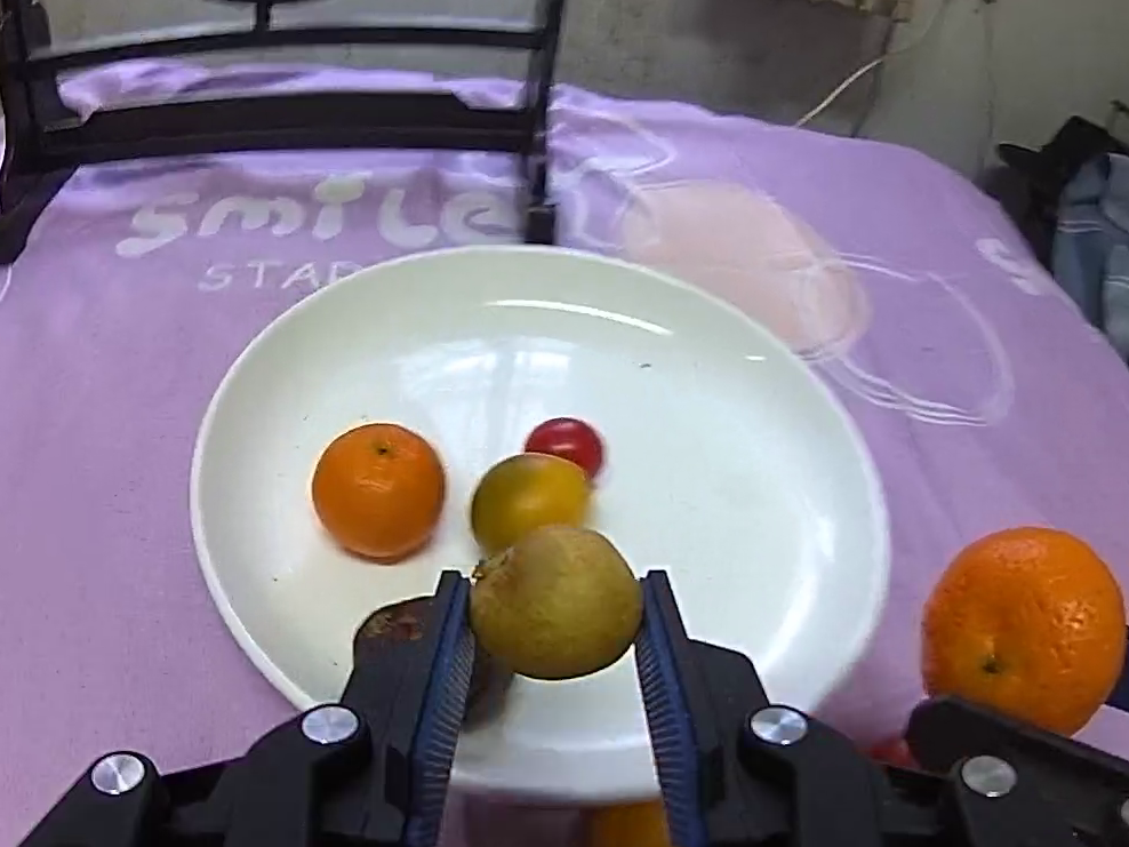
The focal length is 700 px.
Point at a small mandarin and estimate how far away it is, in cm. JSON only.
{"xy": [379, 489], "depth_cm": 21.8}
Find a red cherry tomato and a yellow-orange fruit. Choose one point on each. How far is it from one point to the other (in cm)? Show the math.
Red cherry tomato: pixel (565, 444), depth ≈ 25.8 cm
Yellow-orange fruit: pixel (530, 498), depth ≈ 22.6 cm
Offset in the image plane ≈ 2.0 cm
Depth offset = 25.8 - 22.6 = 3.2 cm
Total distance = sqrt(offset in the image plane^2 + depth offset^2) = sqrt(2.0^2 + 3.2^2) = 3.8 cm
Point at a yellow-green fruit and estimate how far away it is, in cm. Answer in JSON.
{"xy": [557, 601], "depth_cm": 10.6}
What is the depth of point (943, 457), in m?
0.320
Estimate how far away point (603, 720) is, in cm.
20.8
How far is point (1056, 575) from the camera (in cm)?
10.1
